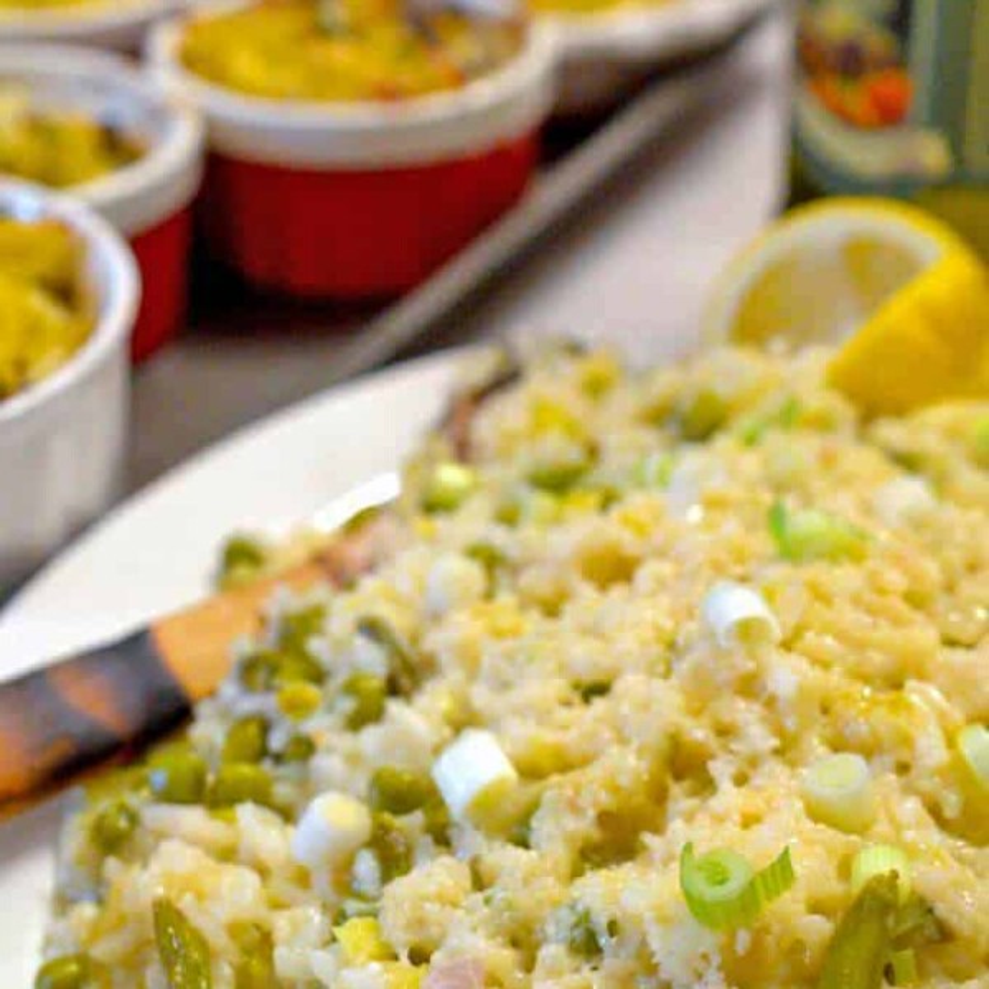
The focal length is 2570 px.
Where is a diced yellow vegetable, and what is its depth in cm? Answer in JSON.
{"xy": [361, 942], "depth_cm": 40.4}
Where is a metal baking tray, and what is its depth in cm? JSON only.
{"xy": [371, 335], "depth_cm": 65.7}
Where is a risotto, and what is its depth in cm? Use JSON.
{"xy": [592, 719], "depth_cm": 42.6}
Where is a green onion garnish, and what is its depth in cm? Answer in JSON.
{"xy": [731, 885], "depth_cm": 37.7}
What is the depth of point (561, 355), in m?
0.57
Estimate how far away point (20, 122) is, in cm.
67.0
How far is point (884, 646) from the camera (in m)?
0.42
